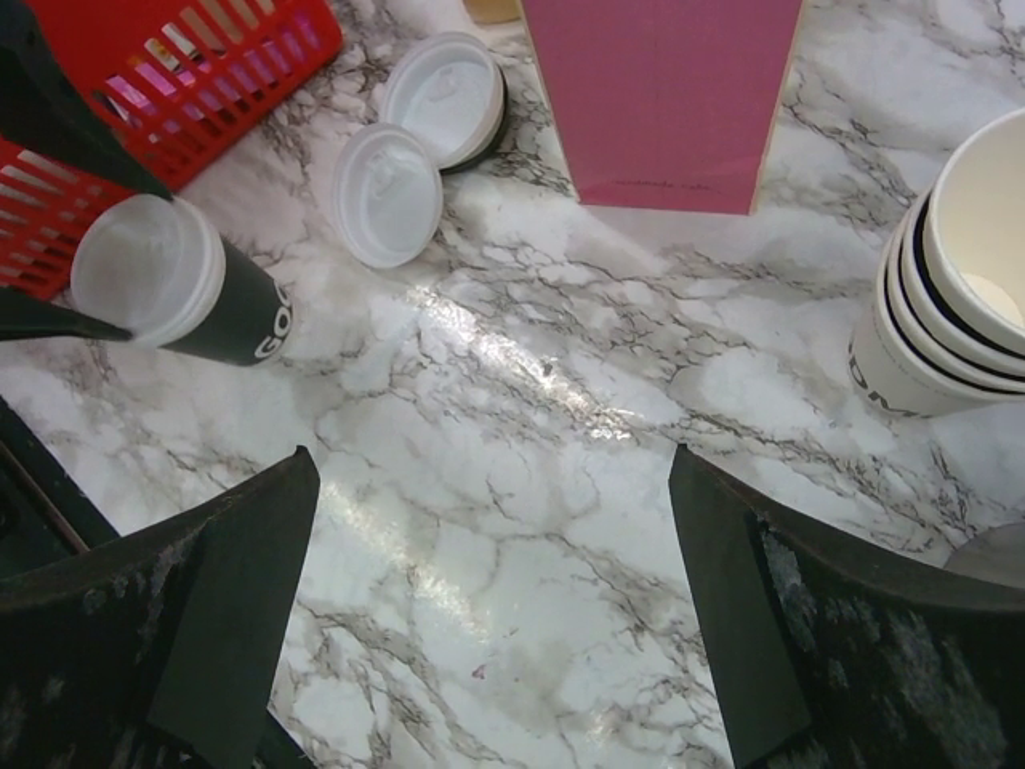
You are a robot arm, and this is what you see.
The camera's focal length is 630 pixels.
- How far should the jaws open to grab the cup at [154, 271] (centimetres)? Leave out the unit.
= 7.3
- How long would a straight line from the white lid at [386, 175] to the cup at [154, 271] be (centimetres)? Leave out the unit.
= 15.9
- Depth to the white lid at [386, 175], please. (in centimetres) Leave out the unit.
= 42.3
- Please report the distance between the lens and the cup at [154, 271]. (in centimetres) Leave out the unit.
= 33.9
